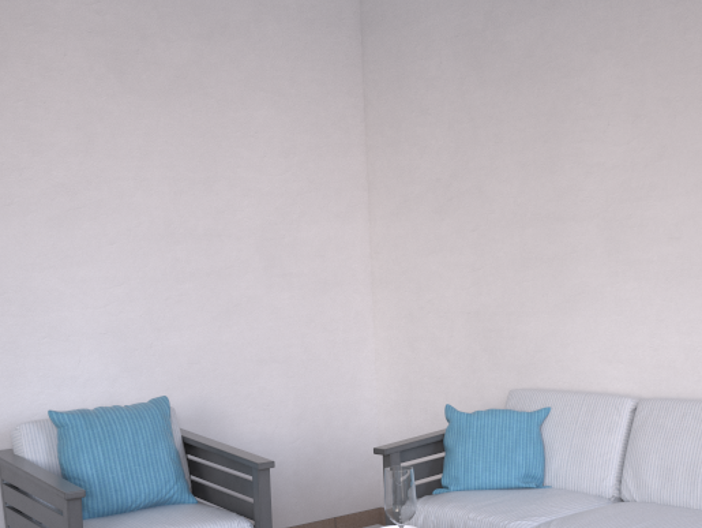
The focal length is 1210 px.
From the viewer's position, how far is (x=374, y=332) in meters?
5.97

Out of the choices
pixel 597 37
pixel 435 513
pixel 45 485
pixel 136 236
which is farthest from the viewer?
pixel 136 236

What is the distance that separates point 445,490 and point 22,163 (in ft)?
6.93

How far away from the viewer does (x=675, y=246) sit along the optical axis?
4.55m

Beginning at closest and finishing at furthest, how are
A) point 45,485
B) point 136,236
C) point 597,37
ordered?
point 45,485 → point 597,37 → point 136,236

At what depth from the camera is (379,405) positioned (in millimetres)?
5961

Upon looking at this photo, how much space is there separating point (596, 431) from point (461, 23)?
1969 millimetres

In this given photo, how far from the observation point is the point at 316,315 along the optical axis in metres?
5.76

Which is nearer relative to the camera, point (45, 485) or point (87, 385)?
point (45, 485)

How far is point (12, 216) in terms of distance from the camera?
4844 millimetres

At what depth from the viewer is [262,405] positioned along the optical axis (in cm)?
556

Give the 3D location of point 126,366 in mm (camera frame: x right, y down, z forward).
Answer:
(-943, 431, 5134)

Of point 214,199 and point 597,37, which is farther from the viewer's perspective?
point 214,199

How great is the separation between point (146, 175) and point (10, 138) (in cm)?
61

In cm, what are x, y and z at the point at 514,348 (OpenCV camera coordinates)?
(71, 37, 523)

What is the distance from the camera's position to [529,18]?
5.10 m

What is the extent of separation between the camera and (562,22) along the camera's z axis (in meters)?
4.96

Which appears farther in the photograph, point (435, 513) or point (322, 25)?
point (322, 25)

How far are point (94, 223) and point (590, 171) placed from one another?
205cm

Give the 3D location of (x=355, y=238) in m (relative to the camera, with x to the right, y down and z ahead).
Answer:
(0.02, -0.13, 5.92)

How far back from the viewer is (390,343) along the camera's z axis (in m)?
5.88

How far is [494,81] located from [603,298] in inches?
43.6

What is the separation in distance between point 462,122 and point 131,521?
229cm
